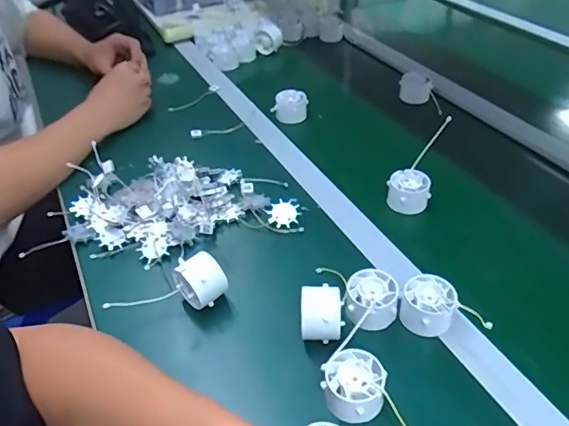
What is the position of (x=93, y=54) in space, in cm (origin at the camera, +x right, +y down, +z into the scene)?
(-33.5, -28.0, 86.6)

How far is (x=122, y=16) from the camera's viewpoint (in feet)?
3.498

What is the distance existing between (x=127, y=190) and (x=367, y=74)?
26.01 inches

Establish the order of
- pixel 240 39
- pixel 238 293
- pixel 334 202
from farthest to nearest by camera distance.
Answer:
1. pixel 240 39
2. pixel 334 202
3. pixel 238 293

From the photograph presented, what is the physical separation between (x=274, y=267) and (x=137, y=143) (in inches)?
13.48

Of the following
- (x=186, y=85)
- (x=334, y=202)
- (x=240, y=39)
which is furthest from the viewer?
(x=240, y=39)

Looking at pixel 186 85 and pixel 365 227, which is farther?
pixel 186 85

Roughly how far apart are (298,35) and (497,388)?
2.729 ft

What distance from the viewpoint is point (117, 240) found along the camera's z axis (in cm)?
58.7

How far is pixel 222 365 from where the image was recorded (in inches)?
19.59

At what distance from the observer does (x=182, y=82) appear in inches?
36.39

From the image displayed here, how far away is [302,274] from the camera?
21.64 inches

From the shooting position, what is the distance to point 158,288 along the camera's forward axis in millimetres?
525

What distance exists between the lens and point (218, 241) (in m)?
0.588

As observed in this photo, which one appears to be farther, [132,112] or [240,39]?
[240,39]

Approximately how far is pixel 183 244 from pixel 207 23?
2.156 ft

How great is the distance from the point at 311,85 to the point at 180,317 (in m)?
0.717

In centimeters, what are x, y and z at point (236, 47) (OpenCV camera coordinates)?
(-9.8, -33.5, 99.7)

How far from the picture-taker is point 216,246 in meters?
0.579

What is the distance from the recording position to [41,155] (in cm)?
65.9

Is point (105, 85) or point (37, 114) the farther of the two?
point (37, 114)

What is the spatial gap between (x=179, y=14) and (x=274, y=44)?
257 mm

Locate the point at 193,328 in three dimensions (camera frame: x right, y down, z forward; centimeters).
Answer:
(-9.5, 12.2, 51.9)
